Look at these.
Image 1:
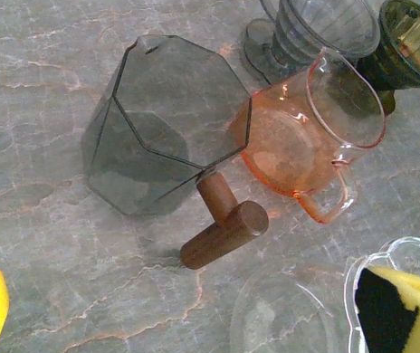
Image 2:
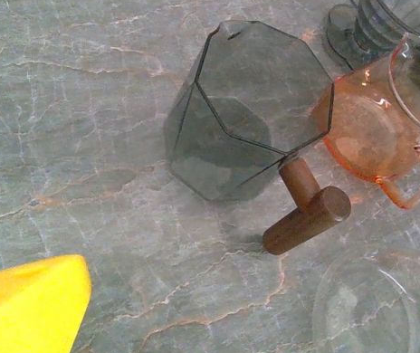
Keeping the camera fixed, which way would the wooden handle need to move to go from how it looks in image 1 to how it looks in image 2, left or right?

right

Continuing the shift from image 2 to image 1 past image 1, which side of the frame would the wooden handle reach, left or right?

left

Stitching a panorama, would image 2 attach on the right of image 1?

no

